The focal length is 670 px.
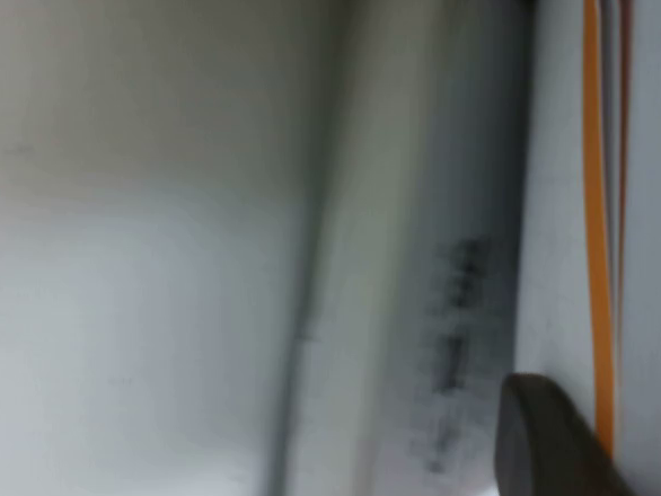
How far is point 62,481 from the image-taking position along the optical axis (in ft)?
0.395

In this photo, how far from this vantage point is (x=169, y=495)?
0.143 meters

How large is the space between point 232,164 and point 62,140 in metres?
0.039

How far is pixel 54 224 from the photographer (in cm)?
11.1

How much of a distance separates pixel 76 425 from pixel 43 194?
0.042 meters

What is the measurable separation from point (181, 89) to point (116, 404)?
2.38 inches

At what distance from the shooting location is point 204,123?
133 mm

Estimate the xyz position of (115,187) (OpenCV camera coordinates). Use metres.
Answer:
(-0.038, -0.011, 0.119)

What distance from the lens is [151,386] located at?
0.134m

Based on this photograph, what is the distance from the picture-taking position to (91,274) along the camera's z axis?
118mm

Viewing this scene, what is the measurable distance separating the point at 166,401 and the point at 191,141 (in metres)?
0.053

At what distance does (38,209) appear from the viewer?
0.354 ft

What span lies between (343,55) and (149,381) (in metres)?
0.086

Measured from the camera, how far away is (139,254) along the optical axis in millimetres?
126

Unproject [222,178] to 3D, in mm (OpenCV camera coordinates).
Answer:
(-22, -14, 139)

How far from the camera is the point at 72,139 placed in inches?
4.35

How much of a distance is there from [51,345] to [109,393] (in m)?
0.017

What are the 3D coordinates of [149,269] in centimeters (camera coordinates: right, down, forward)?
(-3.4, 0.4, 12.8)
